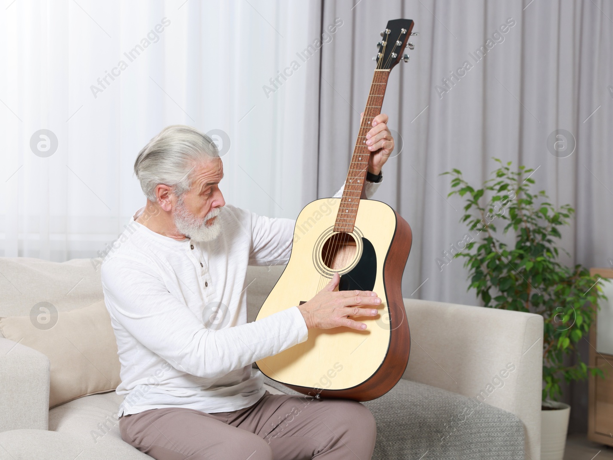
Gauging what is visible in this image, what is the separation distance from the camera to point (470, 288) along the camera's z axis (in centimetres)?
252

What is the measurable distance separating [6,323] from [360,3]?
196 centimetres

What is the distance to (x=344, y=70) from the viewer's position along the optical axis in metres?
2.48

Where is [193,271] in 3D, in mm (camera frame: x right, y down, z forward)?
(-262, 96, 1282)

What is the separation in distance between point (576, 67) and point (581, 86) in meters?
0.11

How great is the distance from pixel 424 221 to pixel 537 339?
1.12 m

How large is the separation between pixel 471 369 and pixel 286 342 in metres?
0.88

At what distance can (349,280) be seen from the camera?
47.9 inches

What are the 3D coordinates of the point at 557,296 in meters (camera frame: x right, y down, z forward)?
(1.13, 0.30, 2.50)

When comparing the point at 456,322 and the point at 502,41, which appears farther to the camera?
the point at 502,41

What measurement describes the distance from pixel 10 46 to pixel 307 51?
1.16 meters

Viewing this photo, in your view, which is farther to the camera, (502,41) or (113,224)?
(502,41)

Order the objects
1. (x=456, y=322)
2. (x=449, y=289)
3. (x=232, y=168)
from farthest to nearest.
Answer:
(x=449, y=289)
(x=232, y=168)
(x=456, y=322)

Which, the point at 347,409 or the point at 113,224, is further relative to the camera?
the point at 113,224

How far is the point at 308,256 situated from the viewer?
133cm

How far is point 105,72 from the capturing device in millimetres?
2015

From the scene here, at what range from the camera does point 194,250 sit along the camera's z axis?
1308 millimetres

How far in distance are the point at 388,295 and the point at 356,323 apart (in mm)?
94

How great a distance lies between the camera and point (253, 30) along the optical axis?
2.35m

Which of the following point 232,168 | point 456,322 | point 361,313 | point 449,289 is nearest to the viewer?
point 361,313

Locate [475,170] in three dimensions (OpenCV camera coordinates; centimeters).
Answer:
(84, -30, 277)

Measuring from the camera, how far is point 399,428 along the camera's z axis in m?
1.47

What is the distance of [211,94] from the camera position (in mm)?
2257
